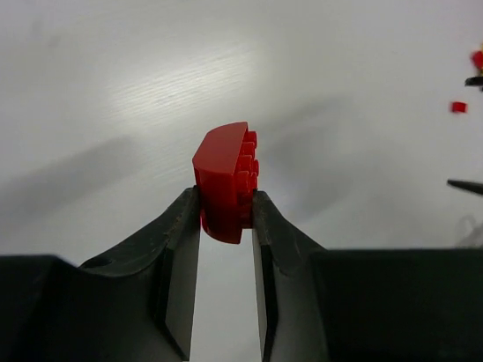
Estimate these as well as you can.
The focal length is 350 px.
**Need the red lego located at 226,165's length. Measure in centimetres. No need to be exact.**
5 centimeters.

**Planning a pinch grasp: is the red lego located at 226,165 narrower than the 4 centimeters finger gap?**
Yes.

